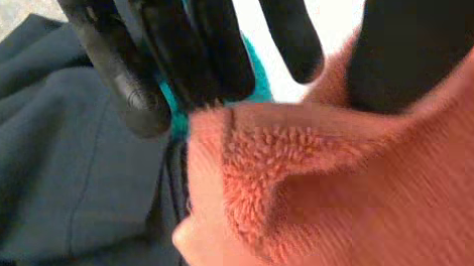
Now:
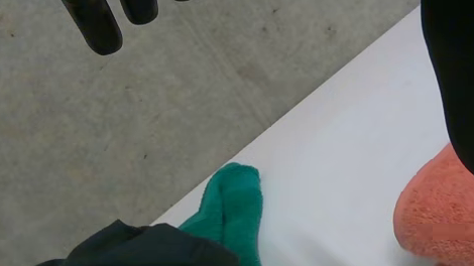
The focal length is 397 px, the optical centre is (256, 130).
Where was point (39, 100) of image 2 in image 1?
out of view
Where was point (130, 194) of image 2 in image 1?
hidden
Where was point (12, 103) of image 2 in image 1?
out of view
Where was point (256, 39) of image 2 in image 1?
out of view
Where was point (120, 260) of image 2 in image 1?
[48, 56]
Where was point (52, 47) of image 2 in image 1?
out of view
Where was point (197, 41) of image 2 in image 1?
out of view
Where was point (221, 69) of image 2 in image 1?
out of view
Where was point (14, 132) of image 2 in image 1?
out of view
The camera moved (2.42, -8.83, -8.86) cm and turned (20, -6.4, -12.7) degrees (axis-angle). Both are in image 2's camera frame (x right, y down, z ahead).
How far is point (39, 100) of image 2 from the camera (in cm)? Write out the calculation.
Same point in image 1: out of view, so can't triangulate
Depth by eye ≈ 62.3 cm
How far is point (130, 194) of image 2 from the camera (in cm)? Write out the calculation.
Same point in image 1: hidden, so can't triangulate
Depth by eye ≈ 68.5 cm
